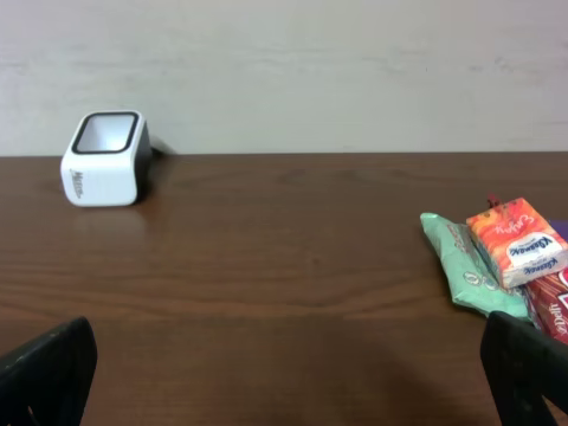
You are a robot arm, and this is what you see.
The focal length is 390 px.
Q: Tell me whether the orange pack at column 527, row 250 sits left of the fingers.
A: No.
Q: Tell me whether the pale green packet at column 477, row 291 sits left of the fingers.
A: No.
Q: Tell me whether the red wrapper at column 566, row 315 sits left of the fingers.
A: No.
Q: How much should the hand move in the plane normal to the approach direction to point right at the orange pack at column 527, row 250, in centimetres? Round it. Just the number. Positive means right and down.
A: (19, 8)
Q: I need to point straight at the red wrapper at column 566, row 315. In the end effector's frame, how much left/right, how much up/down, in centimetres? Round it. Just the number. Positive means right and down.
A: (21, 11)
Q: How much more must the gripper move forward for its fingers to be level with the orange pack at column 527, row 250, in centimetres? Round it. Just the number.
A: 19
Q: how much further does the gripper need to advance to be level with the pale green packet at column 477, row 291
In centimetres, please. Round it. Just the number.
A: 19
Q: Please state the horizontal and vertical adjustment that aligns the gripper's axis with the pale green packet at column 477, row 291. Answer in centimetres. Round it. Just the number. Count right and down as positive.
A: (16, 12)
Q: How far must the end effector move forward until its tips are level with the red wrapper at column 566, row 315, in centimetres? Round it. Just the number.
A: 15
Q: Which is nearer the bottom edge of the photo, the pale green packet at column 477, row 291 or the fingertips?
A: The fingertips.
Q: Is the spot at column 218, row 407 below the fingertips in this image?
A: Yes.
